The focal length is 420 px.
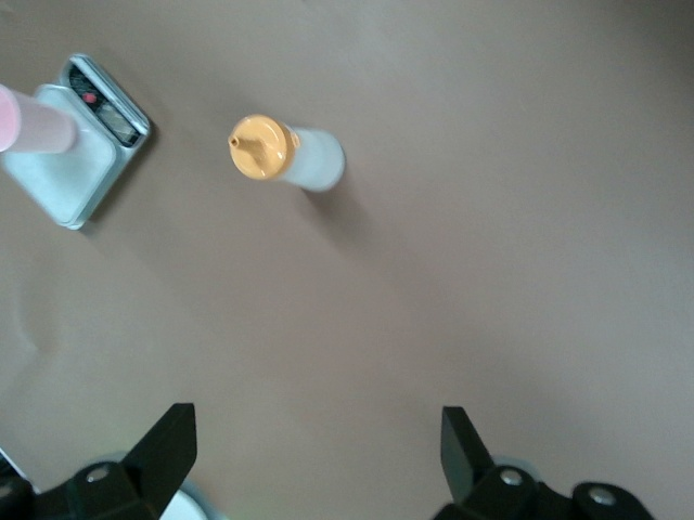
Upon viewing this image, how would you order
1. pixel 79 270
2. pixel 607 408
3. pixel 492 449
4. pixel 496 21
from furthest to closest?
pixel 79 270 → pixel 492 449 → pixel 607 408 → pixel 496 21

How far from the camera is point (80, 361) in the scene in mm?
653

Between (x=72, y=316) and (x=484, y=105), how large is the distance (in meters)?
0.658

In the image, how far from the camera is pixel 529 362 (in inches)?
19.12

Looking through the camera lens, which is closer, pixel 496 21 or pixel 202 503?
pixel 496 21

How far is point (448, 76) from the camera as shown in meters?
0.459

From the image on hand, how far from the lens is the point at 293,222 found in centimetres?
53.0

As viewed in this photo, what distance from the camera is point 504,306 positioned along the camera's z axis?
48.3 centimetres

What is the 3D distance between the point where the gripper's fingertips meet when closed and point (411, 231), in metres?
0.355

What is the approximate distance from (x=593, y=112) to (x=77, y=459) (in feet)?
2.928

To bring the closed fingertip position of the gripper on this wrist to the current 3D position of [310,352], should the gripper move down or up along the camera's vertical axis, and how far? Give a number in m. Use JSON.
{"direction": "down", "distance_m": 0.060}

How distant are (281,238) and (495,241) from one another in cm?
26.0

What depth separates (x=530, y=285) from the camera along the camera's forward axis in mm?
472

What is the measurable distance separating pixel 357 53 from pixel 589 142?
0.271 m

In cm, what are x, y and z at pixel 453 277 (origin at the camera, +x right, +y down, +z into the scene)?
(12.2, 1.9, 49.2)

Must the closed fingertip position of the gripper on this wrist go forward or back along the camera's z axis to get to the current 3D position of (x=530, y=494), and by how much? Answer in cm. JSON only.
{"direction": "back", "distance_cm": 6.5}

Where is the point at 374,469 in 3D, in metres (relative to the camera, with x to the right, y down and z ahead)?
(0.033, 0.277, 0.556)

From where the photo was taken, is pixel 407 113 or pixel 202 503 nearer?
pixel 407 113

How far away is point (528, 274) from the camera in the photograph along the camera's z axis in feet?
1.545

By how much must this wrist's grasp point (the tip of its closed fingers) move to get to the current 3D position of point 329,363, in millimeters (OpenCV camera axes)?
(-16, 73, 384)

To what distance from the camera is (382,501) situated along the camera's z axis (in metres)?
0.561

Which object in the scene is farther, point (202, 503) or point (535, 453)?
point (202, 503)

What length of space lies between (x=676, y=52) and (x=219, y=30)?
0.498m

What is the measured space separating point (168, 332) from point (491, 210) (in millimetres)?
469

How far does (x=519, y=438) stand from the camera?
1.646 feet

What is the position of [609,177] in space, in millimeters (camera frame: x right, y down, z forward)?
(273, -89, 436)

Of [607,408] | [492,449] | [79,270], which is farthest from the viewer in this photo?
[79,270]
